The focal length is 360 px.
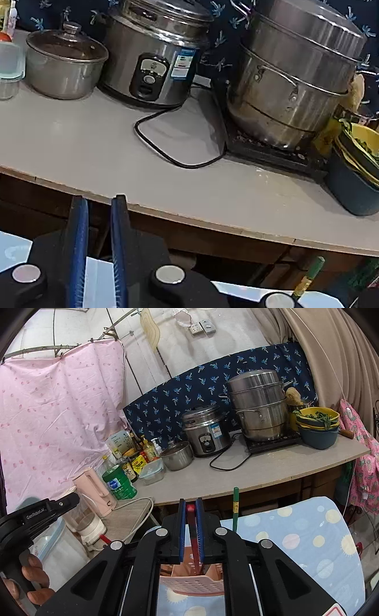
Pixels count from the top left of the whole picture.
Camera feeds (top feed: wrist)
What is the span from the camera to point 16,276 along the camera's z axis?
72 mm

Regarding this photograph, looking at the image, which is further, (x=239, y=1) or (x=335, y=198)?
(x=239, y=1)

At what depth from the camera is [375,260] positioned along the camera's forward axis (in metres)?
0.914

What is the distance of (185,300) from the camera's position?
0.073 meters

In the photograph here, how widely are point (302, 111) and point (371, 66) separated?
47.8 cm

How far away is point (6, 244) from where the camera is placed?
0.440 meters

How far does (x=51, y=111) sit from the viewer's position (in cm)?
68.5

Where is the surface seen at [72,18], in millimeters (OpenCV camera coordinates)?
(-350, -417, 990)

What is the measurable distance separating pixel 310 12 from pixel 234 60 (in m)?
0.448

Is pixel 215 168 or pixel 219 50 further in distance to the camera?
pixel 219 50

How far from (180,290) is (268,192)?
27.07 inches

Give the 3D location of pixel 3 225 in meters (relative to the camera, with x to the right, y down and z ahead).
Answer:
(-0.412, 0.174, 0.718)

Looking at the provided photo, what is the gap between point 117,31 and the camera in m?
0.748

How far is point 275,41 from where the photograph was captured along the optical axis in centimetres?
70.3

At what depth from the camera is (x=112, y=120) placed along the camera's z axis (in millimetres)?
742

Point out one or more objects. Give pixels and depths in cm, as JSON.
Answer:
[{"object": "small pan", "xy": [64, 61], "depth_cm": 68.2}, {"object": "steamer pot", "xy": [295, 67], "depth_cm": 70.2}, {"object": "grey counter", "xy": [98, 154], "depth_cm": 63.2}, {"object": "rice cooker", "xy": [149, 50], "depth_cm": 74.1}]

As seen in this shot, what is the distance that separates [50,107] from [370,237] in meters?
0.787

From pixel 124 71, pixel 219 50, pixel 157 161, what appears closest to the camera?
pixel 157 161
